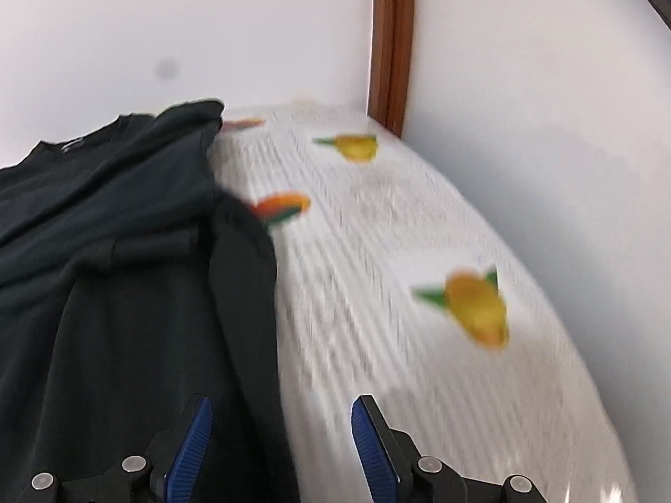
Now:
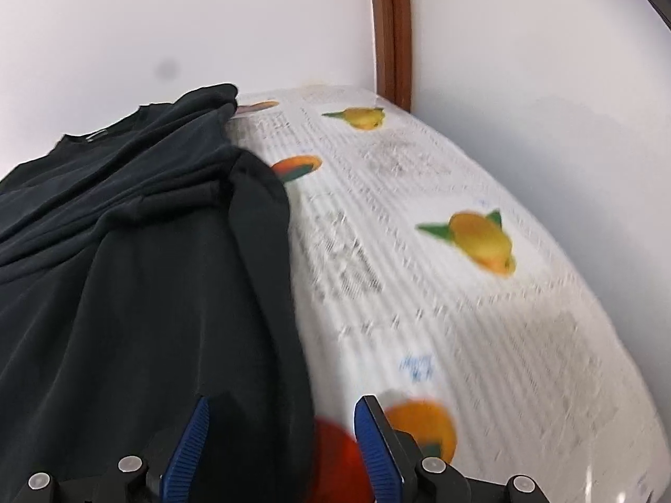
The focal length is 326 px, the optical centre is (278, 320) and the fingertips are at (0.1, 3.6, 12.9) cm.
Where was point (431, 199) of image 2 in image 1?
[426, 254]
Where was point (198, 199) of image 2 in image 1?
[175, 252]
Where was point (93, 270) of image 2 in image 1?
[63, 326]
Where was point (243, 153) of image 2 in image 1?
[227, 197]
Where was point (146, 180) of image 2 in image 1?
[121, 218]
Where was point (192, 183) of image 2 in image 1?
[170, 227]
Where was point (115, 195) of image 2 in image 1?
[88, 230]
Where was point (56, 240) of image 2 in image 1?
[26, 276]
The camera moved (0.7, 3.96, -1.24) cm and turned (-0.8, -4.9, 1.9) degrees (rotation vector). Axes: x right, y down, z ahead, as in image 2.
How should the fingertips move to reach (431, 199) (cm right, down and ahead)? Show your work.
Match in image 1: (426, 254)
Lens distortion: too large to triangulate
Depth ≈ 22.6 cm
Right of the camera ≈ 12.2 cm
Down from the camera ≈ -9.6 cm
From the fingertips = (right, down, depth) − fingertips = (12.2, -9.6, 22.6) − (0.1, 3.6, 12.9) = (12.1, -13.2, 9.7) cm
Between the fingers? no
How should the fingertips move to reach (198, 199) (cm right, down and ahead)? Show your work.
Match in image 1: (175, 252)
Lens distortion: too large to triangulate
Depth ≈ 21.1 cm
Right of the camera ≈ -5.6 cm
Down from the camera ≈ -8.4 cm
From the fingertips = (right, down, depth) − fingertips = (-5.6, -8.4, 21.1) − (0.1, 3.6, 12.9) = (-5.7, -12.0, 8.2) cm
Between the fingers? no
